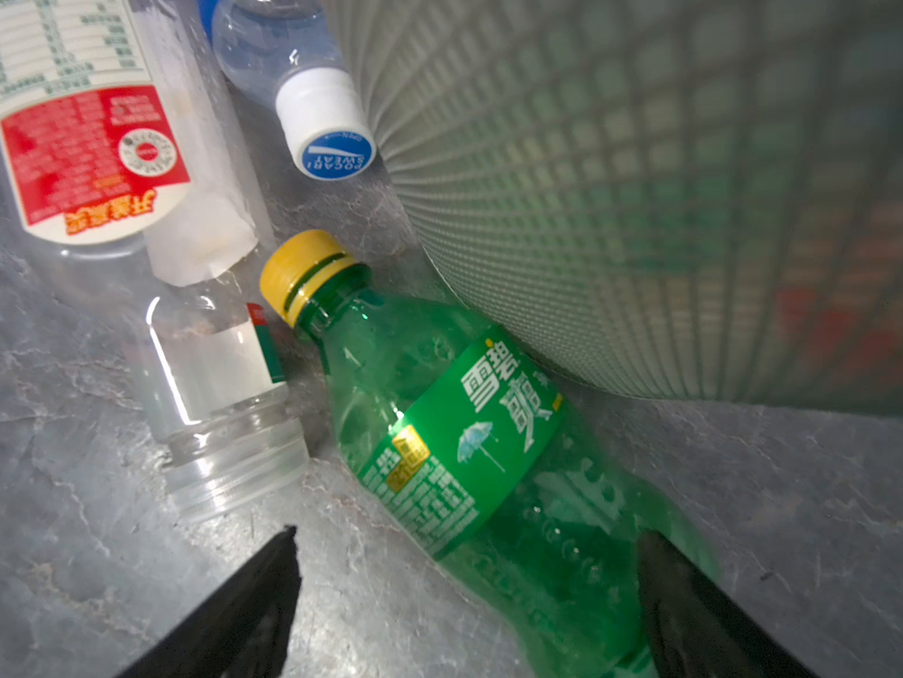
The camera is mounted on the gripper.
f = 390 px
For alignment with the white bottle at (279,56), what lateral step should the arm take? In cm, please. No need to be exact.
left: 7 cm
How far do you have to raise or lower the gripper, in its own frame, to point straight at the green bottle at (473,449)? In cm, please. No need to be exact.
up: 2 cm
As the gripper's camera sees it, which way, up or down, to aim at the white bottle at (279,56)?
up
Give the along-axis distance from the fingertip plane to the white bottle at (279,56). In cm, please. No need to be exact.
~10 cm
